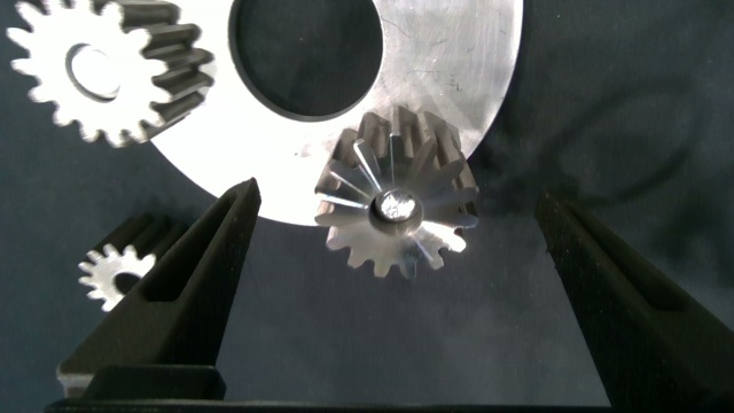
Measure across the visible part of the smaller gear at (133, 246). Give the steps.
Real size ≈ 4.0 cm
Endpoints: (93, 287), (163, 217)
Size in the image = sqrt((163 - 93)^2 + (287 - 217)^2) = 99 px
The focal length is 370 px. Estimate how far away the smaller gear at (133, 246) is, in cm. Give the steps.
Distance = focal length * real size / size in the image = 370 * 4.0 / 99 = 14.9 cm
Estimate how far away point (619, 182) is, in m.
0.149
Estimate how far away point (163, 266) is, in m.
0.086
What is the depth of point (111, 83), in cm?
10.3
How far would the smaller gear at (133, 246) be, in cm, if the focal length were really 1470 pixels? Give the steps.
Distance = focal length * real size / size in the image = 1470 * 4.0 / 99 = 59.4 cm
